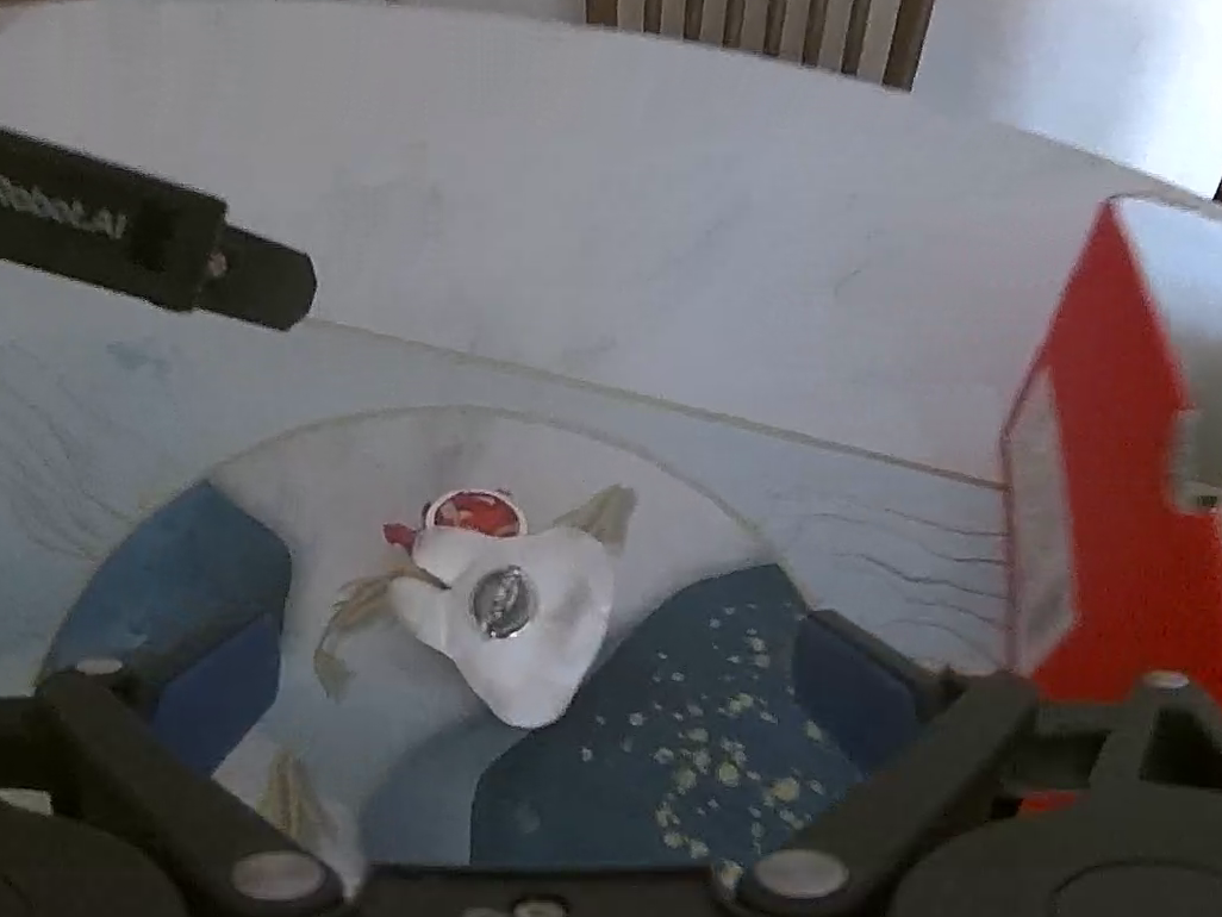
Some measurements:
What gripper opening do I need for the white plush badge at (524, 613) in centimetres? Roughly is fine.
6 cm
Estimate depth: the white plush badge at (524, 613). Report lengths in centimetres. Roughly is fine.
22 cm
